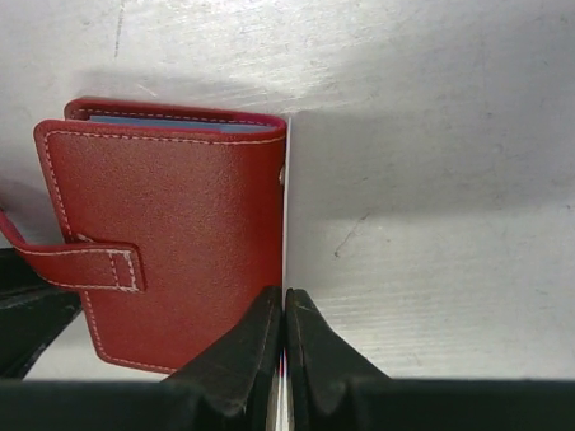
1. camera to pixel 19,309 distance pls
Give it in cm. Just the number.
17.4
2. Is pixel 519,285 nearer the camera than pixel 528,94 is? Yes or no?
No.
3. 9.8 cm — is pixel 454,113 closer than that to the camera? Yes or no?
No.
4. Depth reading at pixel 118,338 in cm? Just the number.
19.3
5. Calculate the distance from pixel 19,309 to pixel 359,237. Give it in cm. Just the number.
12.1
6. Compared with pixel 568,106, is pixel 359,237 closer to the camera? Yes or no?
No.
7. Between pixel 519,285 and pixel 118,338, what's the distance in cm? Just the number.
14.9
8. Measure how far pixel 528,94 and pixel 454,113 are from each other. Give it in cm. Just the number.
2.0
